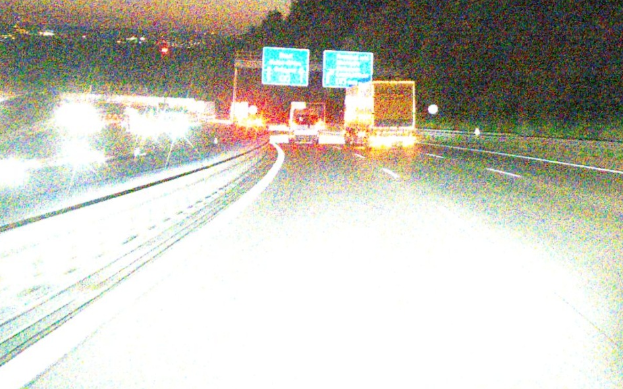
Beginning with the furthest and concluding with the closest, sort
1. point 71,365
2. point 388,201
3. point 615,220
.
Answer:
1. point 388,201
2. point 615,220
3. point 71,365

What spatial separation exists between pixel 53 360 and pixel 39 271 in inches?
157

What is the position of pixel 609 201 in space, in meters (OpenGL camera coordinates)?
(6.10, -0.15, -21.44)

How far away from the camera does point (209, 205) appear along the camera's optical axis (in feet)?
68.9

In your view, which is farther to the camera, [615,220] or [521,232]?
[615,220]

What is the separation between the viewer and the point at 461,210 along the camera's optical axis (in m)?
19.5

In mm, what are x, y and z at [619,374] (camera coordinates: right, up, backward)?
(1941, -1085, -6656)

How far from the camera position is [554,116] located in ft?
218

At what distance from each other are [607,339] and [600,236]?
7.52m

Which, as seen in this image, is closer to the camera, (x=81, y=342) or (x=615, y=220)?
(x=81, y=342)

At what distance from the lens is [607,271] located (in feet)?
37.0

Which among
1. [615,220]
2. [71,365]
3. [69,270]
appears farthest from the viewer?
[615,220]

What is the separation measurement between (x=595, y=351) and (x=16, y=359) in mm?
3938

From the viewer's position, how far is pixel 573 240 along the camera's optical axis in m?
14.4

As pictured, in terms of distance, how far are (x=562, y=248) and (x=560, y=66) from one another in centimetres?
5606

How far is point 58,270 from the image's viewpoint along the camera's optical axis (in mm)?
11000

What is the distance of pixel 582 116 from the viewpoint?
62.1 metres

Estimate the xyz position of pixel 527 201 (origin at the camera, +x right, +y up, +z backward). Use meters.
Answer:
(4.49, -0.13, -21.89)

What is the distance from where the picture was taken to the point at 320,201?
72.3 feet

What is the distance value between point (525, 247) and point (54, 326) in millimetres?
6900

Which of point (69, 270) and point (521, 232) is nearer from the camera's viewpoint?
point (69, 270)

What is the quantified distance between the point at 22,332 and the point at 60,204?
178 centimetres

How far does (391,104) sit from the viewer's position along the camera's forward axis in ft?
201
